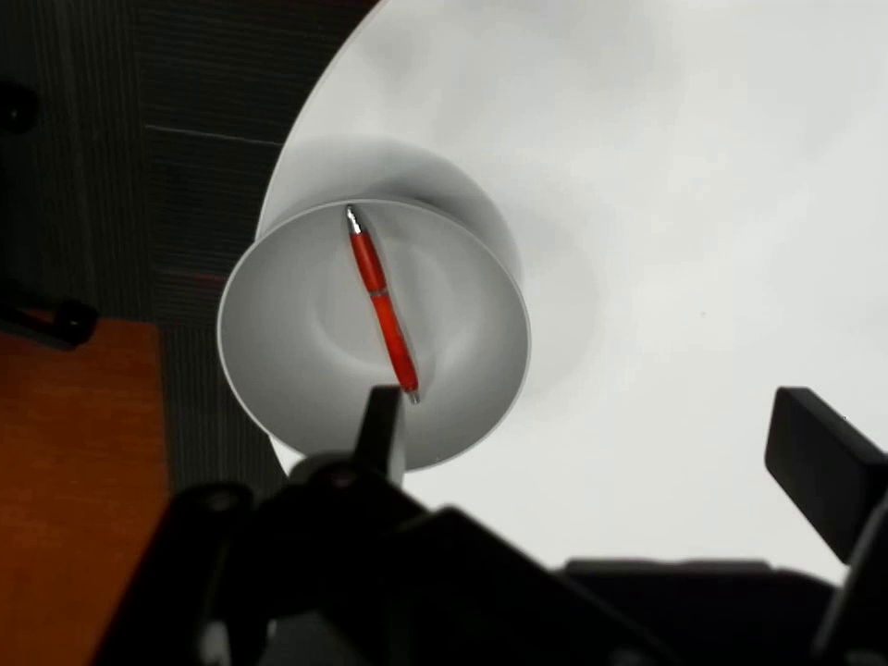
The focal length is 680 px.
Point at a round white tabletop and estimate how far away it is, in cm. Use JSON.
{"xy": [673, 305], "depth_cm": 43.3}
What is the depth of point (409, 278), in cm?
42.3
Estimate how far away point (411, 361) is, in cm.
43.2
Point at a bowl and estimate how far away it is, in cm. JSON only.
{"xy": [276, 343], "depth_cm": 41.5}
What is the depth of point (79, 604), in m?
1.542
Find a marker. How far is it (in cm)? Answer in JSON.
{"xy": [384, 305], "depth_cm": 41.0}
